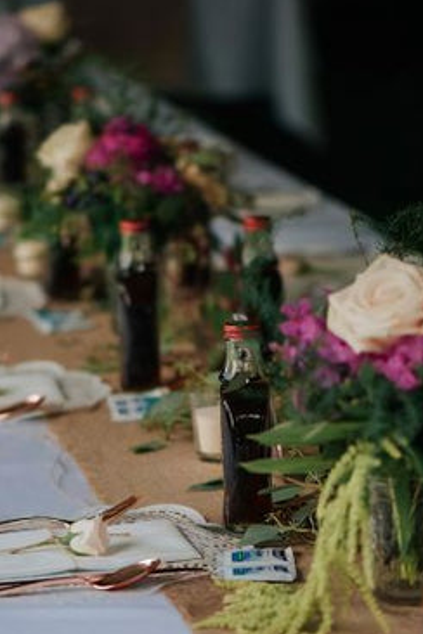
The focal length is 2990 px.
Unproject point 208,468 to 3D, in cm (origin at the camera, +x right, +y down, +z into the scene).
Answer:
(0, 18, 359)

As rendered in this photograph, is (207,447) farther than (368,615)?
Yes

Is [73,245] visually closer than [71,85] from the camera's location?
Yes

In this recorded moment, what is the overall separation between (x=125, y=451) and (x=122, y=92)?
1516mm

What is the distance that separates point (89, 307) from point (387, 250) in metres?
1.79

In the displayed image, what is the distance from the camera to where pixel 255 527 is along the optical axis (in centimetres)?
308

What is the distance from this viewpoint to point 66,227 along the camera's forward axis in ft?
15.5

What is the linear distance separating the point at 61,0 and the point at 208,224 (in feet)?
23.1

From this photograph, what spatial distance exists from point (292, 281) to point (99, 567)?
1.96 m

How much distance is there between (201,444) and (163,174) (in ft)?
2.98

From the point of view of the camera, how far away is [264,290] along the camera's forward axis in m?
3.73

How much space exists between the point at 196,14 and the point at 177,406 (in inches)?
309

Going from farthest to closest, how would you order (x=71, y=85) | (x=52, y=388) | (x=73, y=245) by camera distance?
(x=71, y=85) → (x=73, y=245) → (x=52, y=388)

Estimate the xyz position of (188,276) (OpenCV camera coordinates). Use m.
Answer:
(-0.04, -0.06, 4.71)

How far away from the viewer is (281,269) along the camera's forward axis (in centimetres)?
503

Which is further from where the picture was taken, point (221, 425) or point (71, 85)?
point (71, 85)

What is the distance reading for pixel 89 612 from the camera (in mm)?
2905

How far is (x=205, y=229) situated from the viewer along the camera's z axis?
4.61 meters

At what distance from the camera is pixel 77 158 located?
15.0 feet

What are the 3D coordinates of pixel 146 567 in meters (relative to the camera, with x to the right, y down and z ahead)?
(-0.07, 0.25, 3.01)

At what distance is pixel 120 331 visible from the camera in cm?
409

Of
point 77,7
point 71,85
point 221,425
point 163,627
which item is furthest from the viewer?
point 77,7

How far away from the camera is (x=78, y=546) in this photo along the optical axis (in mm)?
3076
